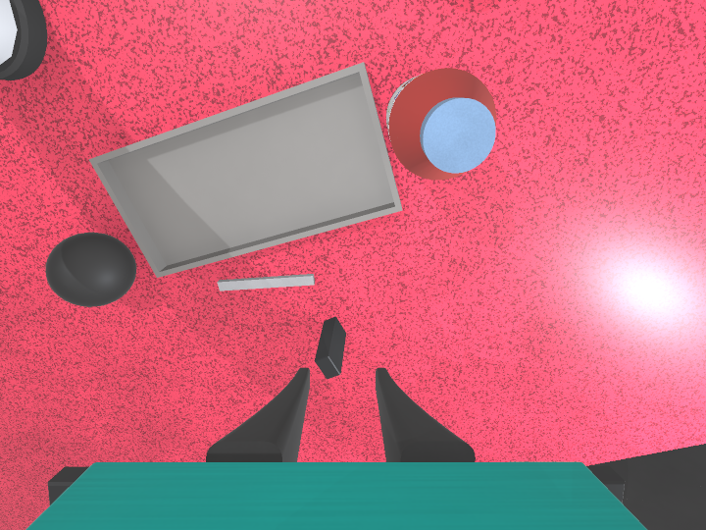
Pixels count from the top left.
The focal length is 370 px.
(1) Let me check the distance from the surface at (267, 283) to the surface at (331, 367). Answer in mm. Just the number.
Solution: 103
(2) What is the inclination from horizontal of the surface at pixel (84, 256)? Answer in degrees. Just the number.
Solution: 52
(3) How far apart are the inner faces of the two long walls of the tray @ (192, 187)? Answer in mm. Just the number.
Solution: 103
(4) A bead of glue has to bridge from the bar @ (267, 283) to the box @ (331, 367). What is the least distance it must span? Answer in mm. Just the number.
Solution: 42
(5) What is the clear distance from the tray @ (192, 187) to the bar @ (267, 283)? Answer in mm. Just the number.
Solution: 25
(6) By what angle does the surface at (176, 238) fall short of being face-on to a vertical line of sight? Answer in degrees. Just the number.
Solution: 0
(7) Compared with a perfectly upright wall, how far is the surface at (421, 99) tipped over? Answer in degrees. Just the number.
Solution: 26
